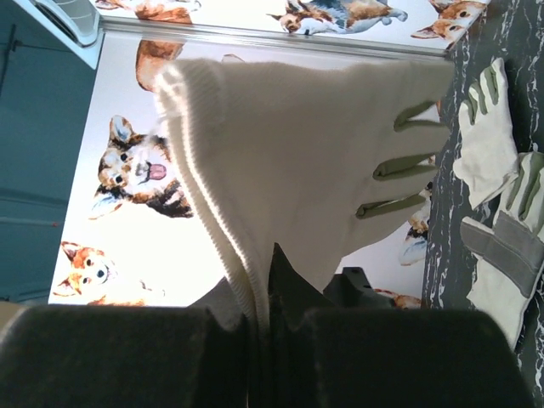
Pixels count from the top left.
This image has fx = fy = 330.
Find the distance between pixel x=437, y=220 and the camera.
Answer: 739 mm.
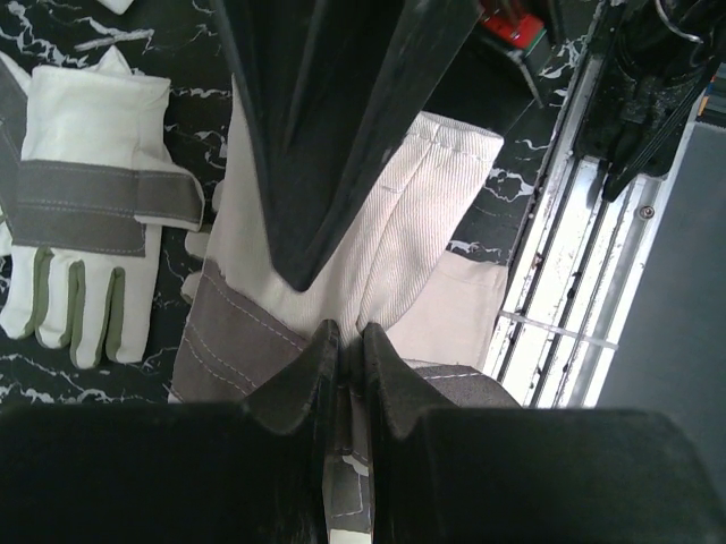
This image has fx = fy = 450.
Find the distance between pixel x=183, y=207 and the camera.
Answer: 368 mm.
